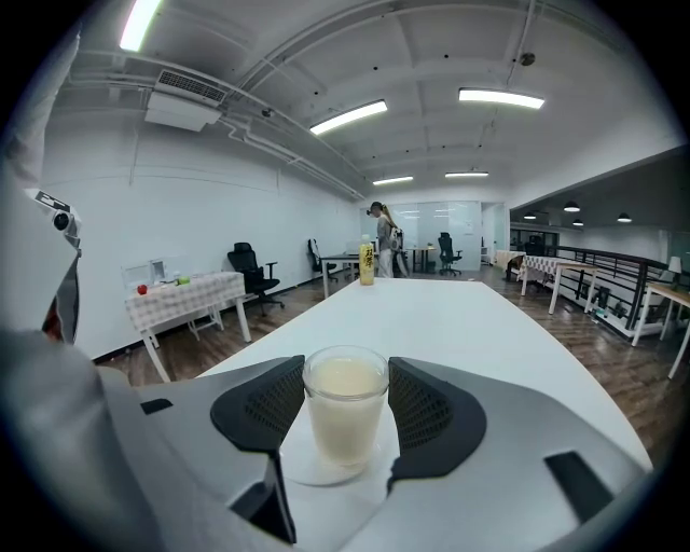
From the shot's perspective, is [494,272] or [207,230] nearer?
[207,230]

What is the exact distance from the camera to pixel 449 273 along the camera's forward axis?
4365 millimetres

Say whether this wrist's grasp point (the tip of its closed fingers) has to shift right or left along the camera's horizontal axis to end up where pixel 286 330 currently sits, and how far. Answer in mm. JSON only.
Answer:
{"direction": "left", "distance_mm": 120}

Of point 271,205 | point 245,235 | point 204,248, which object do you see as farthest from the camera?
point 271,205

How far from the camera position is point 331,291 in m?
3.17

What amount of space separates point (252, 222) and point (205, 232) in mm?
821

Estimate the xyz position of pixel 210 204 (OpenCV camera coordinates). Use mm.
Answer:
(-1933, -1060, 1807)

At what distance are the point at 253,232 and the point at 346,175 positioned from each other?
11.899ft

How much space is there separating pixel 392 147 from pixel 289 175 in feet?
9.22

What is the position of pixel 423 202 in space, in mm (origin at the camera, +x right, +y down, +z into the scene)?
(2523, -2496, 4746)

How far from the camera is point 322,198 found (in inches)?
160.22

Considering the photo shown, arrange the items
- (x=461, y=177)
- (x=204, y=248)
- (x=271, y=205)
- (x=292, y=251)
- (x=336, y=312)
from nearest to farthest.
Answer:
1. (x=336, y=312)
2. (x=204, y=248)
3. (x=271, y=205)
4. (x=292, y=251)
5. (x=461, y=177)

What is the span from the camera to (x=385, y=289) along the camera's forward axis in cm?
59.7

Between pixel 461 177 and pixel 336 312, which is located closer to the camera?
pixel 336 312

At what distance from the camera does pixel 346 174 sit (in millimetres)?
4625

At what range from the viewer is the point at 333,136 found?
9.794ft

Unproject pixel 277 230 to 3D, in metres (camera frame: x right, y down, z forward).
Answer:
(-1.329, -0.936, 2.953)

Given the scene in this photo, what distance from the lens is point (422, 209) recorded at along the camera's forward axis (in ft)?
15.78

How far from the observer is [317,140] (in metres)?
2.99

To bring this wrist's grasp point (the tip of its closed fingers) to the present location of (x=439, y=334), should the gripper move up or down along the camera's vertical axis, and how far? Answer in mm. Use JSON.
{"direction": "down", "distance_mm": 58}

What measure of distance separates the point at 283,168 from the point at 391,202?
12.101 ft

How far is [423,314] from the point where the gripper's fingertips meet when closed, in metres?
0.34

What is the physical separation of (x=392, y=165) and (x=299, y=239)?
387.3 centimetres

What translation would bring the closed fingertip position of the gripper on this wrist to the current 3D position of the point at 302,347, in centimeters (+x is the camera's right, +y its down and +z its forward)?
(-7.0, 7.0, 16.3)

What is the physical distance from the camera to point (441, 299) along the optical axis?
0.46 meters

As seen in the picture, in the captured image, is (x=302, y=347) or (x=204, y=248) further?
(x=204, y=248)

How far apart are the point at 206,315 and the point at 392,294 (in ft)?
8.16
